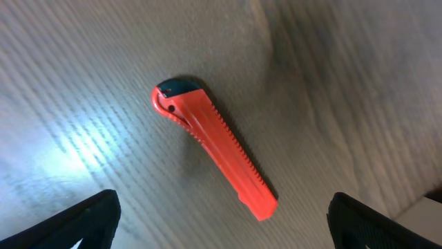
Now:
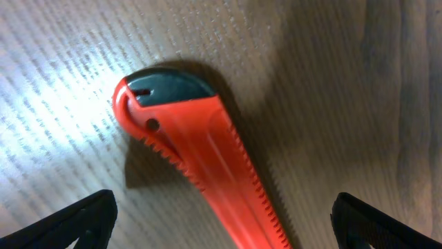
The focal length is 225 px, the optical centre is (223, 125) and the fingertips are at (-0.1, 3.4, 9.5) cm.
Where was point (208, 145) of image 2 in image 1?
[201, 115]
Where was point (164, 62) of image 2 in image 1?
[173, 77]
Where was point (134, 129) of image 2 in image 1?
[162, 111]
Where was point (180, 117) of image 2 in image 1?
[185, 101]
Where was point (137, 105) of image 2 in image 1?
[163, 97]
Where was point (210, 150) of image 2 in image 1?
[202, 118]
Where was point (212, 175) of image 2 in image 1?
[206, 133]
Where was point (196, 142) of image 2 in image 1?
[195, 114]
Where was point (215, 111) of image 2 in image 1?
[202, 96]
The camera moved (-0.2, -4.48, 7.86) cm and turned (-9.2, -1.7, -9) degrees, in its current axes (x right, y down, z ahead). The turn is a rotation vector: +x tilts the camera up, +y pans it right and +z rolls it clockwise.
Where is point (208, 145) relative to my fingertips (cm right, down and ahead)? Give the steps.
In image 1: (201, 115)
Lens distortion: small
With the camera's turn undone = (201, 115) rotated by (9.2, 1.7, 9) degrees = (212, 76)
Disparity in y = 76 − 145 = -69 px
Pixels from centre = 76 − 125 = -49 px
Depth = (focal length × move down − pixels from centre × move ahead) / disparity = (225 × (-4.48) − (-49) × 7.86) / (-69) = (-1008 − (-385.14)) / (-69) = -622.86 / (-69) = 9.0 cm
Right of the camera = (x − centre x) × depth / focal length = (208 − 223) × 9.0 / 225 = -0.6 cm
Down from the camera = (y − centre y) × depth / focal length = (145 − 125) × 9.0 / 225 = 0.8 cm
Offset = (right, down, depth) − fingertips = (-0.6, 0.8, 9.0) − (-0.1, 3.4, 9.5) = (-0.5, -2.6, -0.5) cm
Between the fingers? no
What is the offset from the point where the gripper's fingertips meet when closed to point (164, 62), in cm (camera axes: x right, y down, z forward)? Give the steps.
In image 1: (173, 77)
Lens distortion: small
With the camera's turn undone = (173, 77) rotated by (9.2, 1.7, 9) degrees = (189, 31)
Disparity in y = 31 − 62 = -31 px
Pixels from centre = 31 − 125 = -94 px
Depth = (focal length × move down − pixels from centre × move ahead) / disparity = (225 × (-4.48) − (-94) × 7.86) / (-31) = (-1008 − (-738.84)) / (-31) = -269.16 / (-31) = 8.7 cm
Right of the camera = (x − centre x) × depth / focal length = (164 − 223) × 8.7 / 225 = -2.3 cm
Down from the camera = (y − centre y) × depth / focal length = (62 − 125) × 8.7 / 225 = -2.4 cm
Offset = (right, down, depth) − fingertips = (-2.3, -2.4, 8.7) − (-0.1, 3.4, 9.5) = (-2.2, -5.8, -0.8) cm
Between the fingers? no
